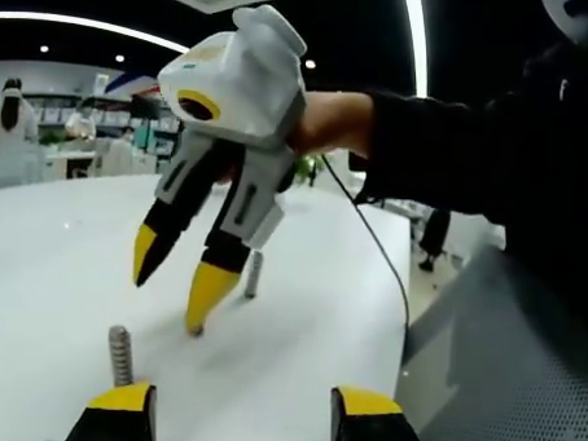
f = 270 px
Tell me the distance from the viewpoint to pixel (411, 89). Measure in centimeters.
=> 387.3 cm
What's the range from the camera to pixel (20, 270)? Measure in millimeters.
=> 217 mm
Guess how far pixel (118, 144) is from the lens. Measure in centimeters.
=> 239.1 cm
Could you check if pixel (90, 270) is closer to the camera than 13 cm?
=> nope
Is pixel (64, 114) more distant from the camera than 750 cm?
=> nope
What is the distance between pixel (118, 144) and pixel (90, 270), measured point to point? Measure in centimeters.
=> 276.9 cm
